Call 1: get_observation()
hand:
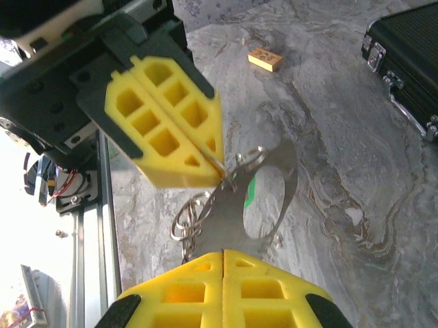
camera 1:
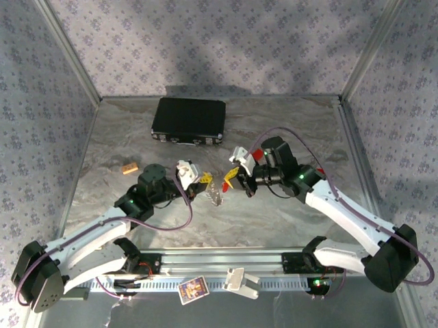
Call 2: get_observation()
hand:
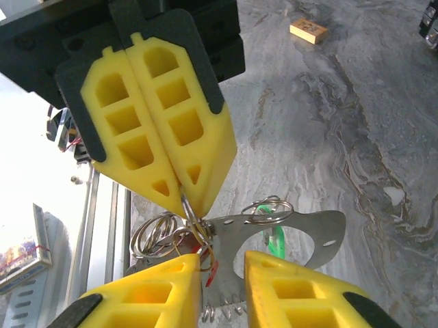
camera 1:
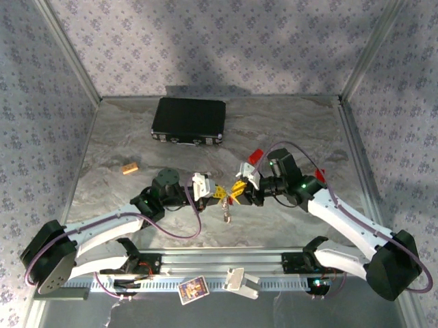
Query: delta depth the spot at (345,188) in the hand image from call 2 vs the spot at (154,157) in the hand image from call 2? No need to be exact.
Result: 20 centimetres, approximately.
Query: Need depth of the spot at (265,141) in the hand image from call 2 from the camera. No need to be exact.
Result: Somewhere near 35 centimetres.
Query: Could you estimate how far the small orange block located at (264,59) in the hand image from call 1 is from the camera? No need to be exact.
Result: The depth is 48 centimetres.
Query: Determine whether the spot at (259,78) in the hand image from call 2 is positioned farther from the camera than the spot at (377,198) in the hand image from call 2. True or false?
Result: True.
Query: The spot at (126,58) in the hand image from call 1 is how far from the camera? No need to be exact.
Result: I'd say 12 centimetres.
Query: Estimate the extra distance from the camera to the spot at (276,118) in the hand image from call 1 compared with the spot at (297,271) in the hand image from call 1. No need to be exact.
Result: 13 centimetres behind.
